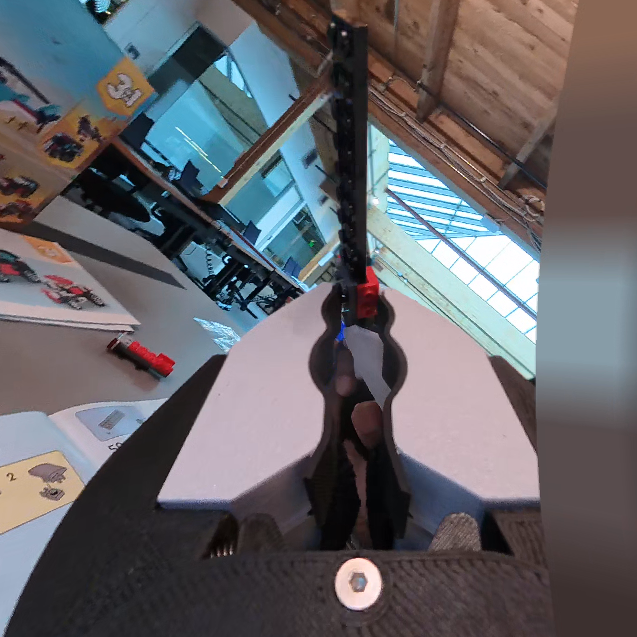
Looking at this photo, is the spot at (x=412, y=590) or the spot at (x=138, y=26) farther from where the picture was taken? the spot at (x=138, y=26)
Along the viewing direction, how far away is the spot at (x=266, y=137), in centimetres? 477.6 centimeters
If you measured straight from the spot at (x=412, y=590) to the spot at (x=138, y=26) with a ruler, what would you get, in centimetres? 618.5 centimeters
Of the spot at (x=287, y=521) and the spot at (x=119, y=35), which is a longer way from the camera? the spot at (x=119, y=35)
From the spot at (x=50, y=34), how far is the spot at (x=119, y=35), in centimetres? 570.8 centimeters
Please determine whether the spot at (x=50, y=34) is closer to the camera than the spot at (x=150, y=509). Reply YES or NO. NO
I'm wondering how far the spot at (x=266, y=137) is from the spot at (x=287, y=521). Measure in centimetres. 523.7 centimeters
